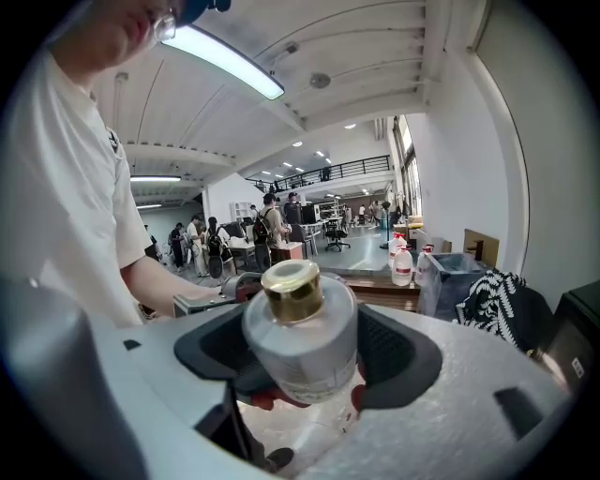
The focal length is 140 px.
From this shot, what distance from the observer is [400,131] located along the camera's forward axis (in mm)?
3766

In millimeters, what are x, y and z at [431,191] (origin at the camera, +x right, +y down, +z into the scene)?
(2261, -779, 1902)

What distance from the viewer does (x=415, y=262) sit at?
6.945ft

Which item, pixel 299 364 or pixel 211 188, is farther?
pixel 211 188

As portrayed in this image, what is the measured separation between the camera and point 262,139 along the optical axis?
97.21 inches

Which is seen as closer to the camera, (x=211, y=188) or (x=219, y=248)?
(x=219, y=248)

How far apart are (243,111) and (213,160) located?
1.53m

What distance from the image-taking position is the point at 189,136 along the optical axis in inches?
67.47

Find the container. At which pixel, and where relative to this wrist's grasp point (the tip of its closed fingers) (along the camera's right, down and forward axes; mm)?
(301, 315), offset (6, -14, -43)

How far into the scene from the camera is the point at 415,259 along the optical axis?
7.346ft

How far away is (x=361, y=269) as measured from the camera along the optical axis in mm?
2317

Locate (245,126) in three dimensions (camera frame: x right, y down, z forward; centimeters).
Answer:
(-96.6, -185.8, 193.3)

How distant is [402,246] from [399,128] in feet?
16.11

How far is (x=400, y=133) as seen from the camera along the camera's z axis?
3808 millimetres

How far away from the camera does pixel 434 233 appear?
6.381ft

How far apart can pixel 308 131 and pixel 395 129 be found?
4905mm

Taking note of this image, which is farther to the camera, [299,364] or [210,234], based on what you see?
[210,234]

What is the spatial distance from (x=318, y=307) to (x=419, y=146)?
3421mm
